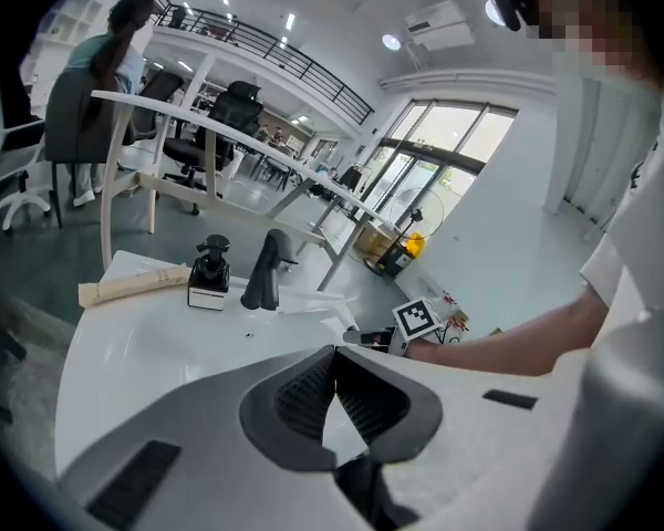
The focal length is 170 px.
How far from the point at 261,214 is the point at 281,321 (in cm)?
56.8

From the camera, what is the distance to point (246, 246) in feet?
3.923

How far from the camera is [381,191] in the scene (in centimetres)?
392.1

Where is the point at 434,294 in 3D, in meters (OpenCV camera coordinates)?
(1.506, 0.434, 2.221)

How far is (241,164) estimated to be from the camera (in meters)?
2.824

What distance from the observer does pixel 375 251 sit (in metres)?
2.815

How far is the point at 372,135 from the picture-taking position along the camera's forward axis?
13.501 ft

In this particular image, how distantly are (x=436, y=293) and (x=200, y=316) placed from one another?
2.653 metres

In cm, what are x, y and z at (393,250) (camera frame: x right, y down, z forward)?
(100.7, -24.6, 264.2)

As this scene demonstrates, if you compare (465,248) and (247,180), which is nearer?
(465,248)

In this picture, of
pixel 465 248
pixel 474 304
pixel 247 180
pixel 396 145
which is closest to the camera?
pixel 474 304

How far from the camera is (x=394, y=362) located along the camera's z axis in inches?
3.14

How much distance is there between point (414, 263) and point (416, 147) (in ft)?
9.585

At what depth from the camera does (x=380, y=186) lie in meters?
3.983

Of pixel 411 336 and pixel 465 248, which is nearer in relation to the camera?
pixel 411 336

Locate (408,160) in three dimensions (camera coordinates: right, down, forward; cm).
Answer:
(185.2, -251.9, 342.7)

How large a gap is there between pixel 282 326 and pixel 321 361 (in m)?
0.296

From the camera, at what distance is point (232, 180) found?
6.596 ft

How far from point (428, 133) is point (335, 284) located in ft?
14.102

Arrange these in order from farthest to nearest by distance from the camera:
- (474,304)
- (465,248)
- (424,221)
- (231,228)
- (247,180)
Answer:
(424,221) → (247,180) → (465,248) → (474,304) → (231,228)

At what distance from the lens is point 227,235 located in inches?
45.39

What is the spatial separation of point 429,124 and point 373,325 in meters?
4.820

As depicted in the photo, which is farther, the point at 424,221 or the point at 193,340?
the point at 424,221
